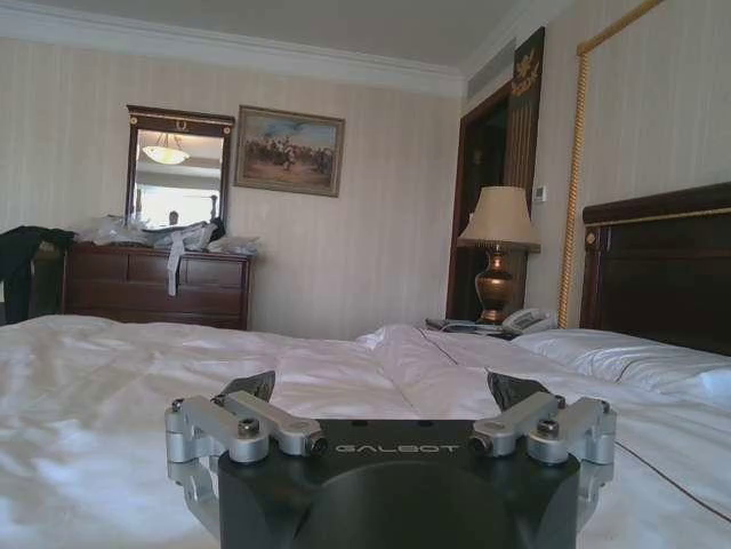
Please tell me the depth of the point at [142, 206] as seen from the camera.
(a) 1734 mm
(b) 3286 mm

(b) 3286 mm

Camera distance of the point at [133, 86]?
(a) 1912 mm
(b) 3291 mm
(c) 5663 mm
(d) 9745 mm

(b) 3291 mm

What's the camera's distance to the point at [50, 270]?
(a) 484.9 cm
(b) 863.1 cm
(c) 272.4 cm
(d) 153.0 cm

(c) 272.4 cm

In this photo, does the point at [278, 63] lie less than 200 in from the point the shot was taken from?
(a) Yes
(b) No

(a) Yes

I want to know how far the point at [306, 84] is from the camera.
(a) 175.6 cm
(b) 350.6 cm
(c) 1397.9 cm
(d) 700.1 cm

(b) 350.6 cm

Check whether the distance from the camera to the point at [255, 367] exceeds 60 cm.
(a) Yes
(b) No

(a) Yes

